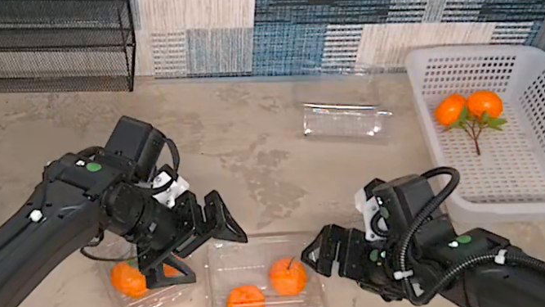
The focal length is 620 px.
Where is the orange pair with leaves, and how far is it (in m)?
(474, 110), 1.118 m
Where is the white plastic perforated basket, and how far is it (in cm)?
(510, 132), 113.9 cm
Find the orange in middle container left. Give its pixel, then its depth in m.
(247, 302), 0.894 m
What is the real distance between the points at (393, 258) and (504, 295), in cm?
17.1
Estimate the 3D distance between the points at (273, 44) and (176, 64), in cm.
19.8
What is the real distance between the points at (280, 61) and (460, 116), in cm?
35.6
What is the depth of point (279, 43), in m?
1.214
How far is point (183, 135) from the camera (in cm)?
114.0
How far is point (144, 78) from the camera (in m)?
1.270
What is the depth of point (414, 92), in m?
1.071
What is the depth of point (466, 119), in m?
1.121
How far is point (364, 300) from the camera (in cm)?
94.3
